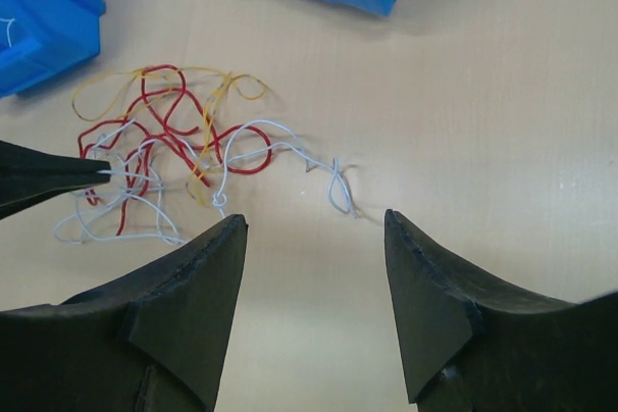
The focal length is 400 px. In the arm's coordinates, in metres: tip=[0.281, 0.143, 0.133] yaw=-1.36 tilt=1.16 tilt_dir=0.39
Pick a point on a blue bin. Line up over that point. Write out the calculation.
Blue bin: pixel (51, 3)
Where the gripper would land: (390, 242)
Error right in the image ~ -0.261 m
Error up in the image ~ 0.201 m
Image right, in the arm's axes = (cos(yaw), sin(yaw)) = (cos(-1.36), sin(-1.36)) = (0.209, -0.978)
Image up, in the arm's axes = (-sin(yaw), cos(yaw)) = (0.978, 0.209)
Move = error right * image right + error up * image up = -0.261 * (0.209, -0.978) + 0.201 * (0.978, 0.209) = (0.142, 0.297) m
Goal = tip + move = (0.281, 0.143) + (0.142, 0.297) = (0.423, 0.440) m
Distance to move = sqrt(0.142**2 + 0.297**2) = 0.329 m
Lined up before moving (within 0.02 m)? 0.329 >= 0.02, so no
